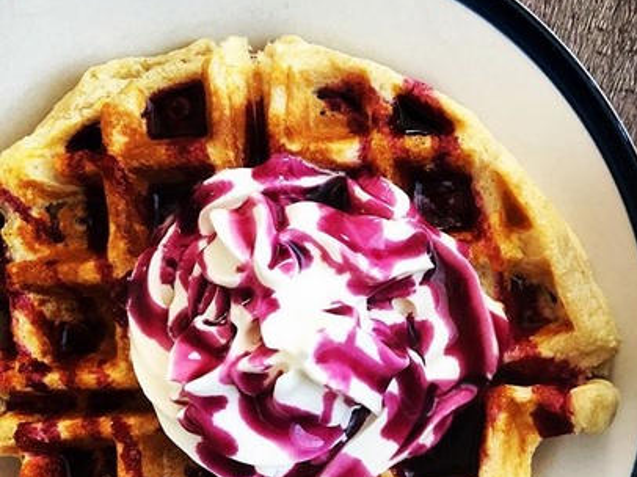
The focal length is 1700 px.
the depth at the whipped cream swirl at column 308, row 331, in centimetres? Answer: 43.1 cm, roughly.
